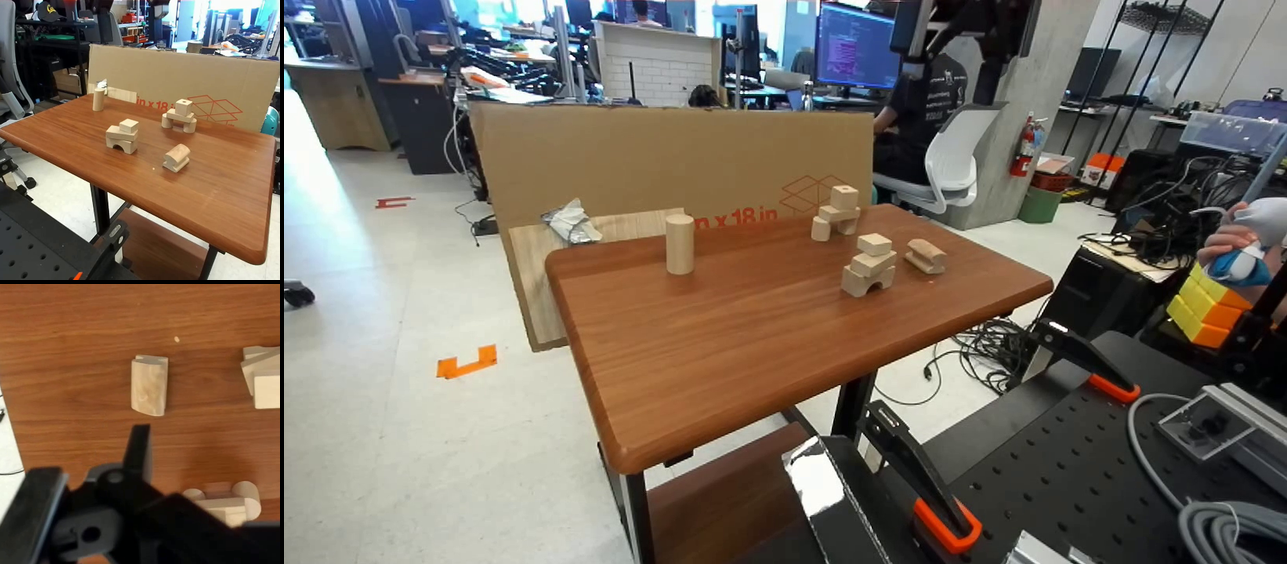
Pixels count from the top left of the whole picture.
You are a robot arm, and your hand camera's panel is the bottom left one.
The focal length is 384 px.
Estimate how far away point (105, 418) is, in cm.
40.1
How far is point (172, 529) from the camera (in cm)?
8.5
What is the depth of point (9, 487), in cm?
138.2
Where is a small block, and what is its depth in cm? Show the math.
Pixel: (273, 391)
Edge pixels: (271, 370), (273, 409)
Apparent size = sqrt((273 - 271)^2 + (409 - 370)^2) = 39 px
Physical size: about 3.5 cm
Distance = focal length * physical size / apparent size = 384 * 3.5 / 39 = 34.5 cm
